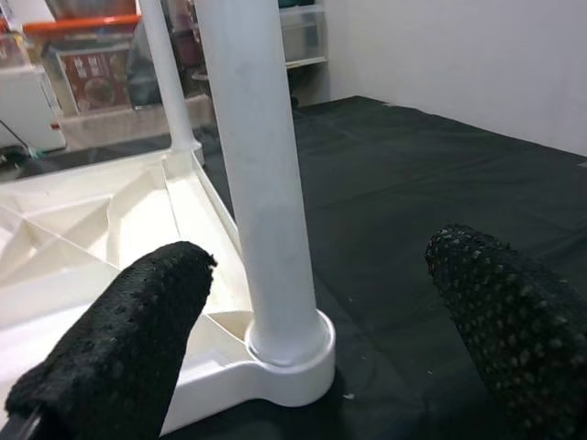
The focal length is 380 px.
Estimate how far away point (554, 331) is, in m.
0.062
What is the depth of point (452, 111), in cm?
79.4
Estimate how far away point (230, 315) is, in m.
0.264
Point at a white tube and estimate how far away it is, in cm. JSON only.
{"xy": [239, 29], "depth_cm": 15.7}
